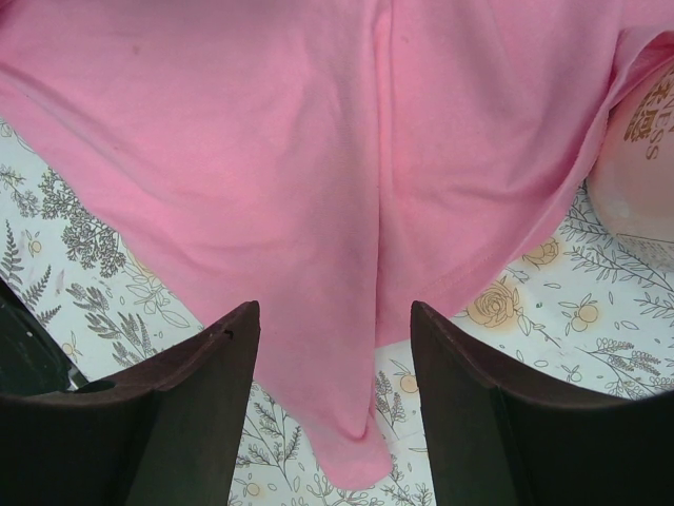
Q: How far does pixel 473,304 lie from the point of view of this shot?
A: The camera is separated from pixel 473,304 by 23.4 cm.
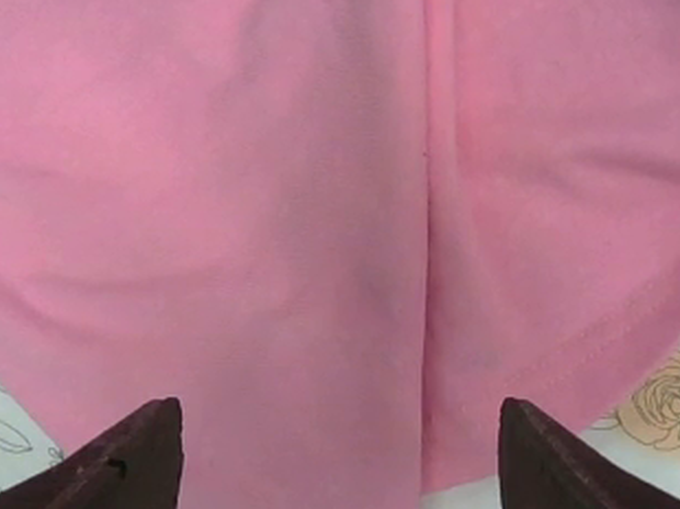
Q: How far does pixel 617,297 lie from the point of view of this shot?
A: The camera is separated from pixel 617,297 by 22.3 cm.
